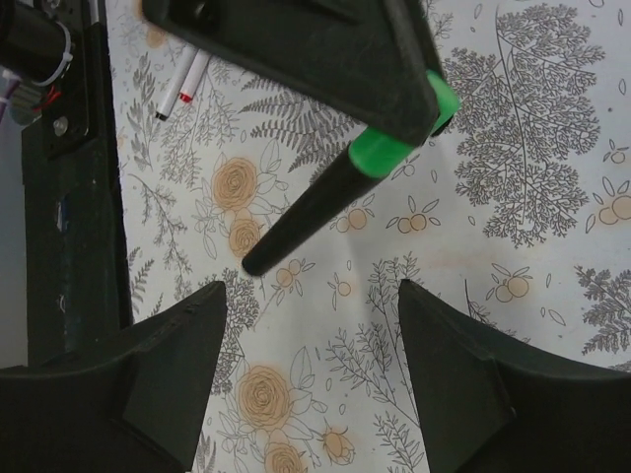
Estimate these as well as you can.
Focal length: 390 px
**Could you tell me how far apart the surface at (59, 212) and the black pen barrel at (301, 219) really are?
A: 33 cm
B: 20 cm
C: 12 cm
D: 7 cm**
A

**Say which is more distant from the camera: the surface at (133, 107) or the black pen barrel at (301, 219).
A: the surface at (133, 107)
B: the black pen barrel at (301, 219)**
A

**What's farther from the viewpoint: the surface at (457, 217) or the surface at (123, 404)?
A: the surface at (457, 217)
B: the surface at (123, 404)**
A

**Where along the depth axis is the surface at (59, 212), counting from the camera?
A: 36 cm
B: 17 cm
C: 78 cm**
A

